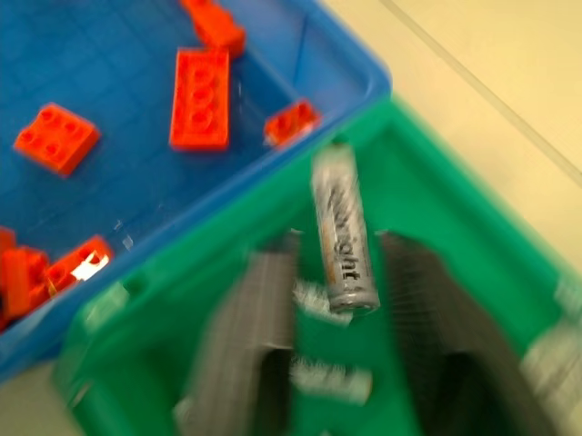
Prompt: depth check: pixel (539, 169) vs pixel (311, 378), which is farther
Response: pixel (539, 169)

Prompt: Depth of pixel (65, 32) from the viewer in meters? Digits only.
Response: 0.237

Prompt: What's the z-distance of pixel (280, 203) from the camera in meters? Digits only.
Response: 0.136

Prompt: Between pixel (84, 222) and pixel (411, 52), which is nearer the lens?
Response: pixel (84, 222)

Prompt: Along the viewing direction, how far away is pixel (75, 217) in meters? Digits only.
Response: 0.195

